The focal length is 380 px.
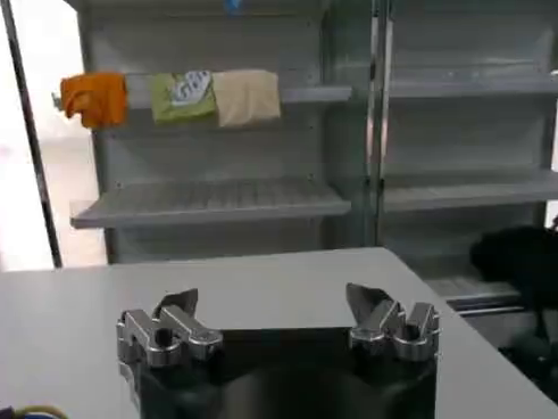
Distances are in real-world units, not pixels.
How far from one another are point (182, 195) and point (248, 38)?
658 mm

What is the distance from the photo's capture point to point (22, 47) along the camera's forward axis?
155.8 centimetres

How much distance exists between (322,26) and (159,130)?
752 millimetres

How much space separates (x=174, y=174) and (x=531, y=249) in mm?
1362

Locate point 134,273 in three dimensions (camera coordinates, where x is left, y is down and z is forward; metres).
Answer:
(0.245, 0.109, 0.627)

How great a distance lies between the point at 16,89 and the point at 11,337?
5.150 ft

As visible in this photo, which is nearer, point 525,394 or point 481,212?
point 525,394

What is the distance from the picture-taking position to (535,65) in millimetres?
1616

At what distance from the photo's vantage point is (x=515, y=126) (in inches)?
64.88

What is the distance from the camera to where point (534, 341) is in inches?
49.52

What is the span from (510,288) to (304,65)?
3.708 feet

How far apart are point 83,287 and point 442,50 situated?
1.581 metres

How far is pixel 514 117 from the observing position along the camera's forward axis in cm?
163.7

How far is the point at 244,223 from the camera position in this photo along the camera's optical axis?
1.587 metres

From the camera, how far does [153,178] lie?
153.7cm

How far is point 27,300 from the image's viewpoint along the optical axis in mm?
548

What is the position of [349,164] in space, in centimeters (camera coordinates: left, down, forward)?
(-23.6, -15.0, 128.1)

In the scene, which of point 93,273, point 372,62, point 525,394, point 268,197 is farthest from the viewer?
point 268,197

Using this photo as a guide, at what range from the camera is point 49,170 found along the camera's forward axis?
1.694 meters

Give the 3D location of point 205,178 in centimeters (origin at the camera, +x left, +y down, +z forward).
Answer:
(30.9, -12.9, 156.1)

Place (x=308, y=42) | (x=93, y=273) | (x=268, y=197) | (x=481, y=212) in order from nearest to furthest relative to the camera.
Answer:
(x=93, y=273) → (x=268, y=197) → (x=308, y=42) → (x=481, y=212)

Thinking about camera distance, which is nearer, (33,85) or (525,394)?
(525,394)
